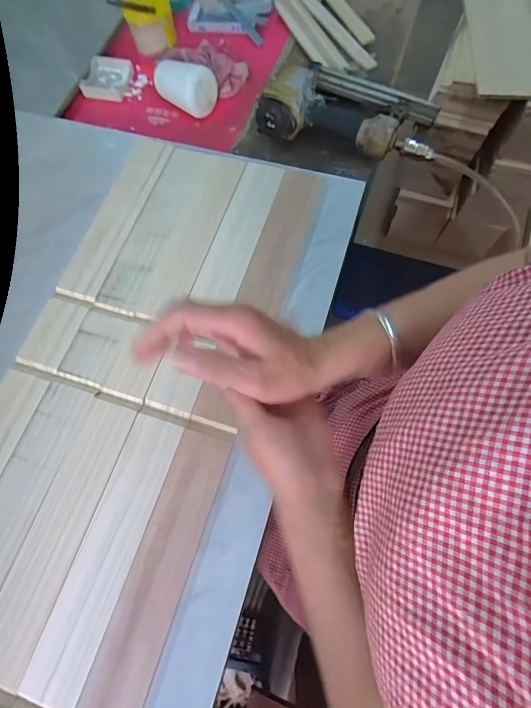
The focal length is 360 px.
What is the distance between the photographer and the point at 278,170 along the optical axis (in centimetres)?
51.0

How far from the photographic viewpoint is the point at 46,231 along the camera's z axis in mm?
509

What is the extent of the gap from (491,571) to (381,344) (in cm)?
18.6

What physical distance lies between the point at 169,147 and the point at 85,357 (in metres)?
0.336

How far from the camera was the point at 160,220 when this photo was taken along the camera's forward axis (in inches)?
19.42

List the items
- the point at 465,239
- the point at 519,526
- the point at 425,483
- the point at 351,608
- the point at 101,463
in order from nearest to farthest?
the point at 519,526 → the point at 425,483 → the point at 351,608 → the point at 101,463 → the point at 465,239

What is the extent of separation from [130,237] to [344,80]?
0.422 meters

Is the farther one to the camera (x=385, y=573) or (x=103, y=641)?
(x=103, y=641)

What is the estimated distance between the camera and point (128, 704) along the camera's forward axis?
322mm

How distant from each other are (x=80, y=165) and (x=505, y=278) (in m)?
0.574

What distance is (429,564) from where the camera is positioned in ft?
0.525

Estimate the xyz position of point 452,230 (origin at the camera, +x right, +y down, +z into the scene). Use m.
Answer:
(0.376, -0.248, 0.721)

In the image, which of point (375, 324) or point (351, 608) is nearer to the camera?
point (351, 608)

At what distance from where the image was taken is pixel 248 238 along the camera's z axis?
47.7 centimetres

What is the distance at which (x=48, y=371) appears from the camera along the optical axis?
42.7 cm

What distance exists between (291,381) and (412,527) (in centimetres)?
12.4

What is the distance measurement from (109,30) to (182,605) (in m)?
0.866

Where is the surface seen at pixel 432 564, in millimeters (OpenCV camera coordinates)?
(74, 94, 159)

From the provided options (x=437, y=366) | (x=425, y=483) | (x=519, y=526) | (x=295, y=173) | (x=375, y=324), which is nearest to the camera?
(x=519, y=526)

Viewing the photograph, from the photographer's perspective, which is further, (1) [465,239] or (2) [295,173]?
(1) [465,239]

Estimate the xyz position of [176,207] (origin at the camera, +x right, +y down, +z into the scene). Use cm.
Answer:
(-12.4, -20.4, 49.8)

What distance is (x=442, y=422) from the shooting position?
18.0cm

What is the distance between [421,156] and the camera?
499 mm
